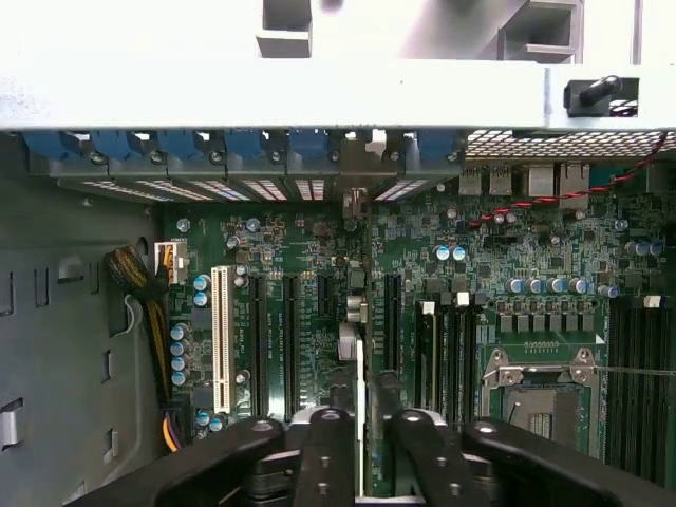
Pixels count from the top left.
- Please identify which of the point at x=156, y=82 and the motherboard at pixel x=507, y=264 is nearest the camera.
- The closer one is the point at x=156, y=82.
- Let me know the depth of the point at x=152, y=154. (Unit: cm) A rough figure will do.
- Depth: 14 centimeters.
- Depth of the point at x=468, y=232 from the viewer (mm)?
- Its depth is about 256 millimeters.
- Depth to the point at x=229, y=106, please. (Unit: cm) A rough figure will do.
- Close to 10 centimeters.
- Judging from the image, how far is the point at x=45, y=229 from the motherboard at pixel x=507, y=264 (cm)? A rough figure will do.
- roughly 24 centimeters
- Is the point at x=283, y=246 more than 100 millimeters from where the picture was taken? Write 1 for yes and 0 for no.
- 1
